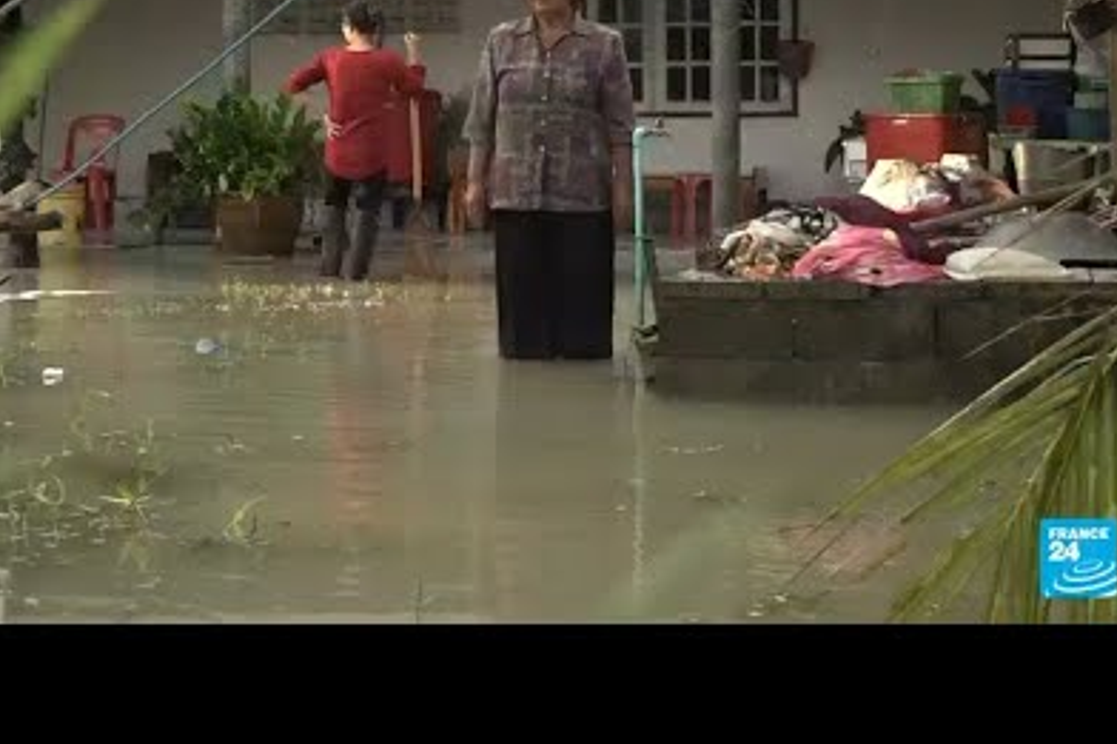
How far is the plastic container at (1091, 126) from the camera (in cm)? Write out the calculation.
Opposite edges: (1067, 124), (1109, 124)
Actual size: about 23.4 cm
Size in pixels = 1109 - 1067 = 42 px
Focal length: about 2050 px
Distance = focal length * actual size / size in pixels = 2050 * 23.4 / 42 = 1142.1 cm
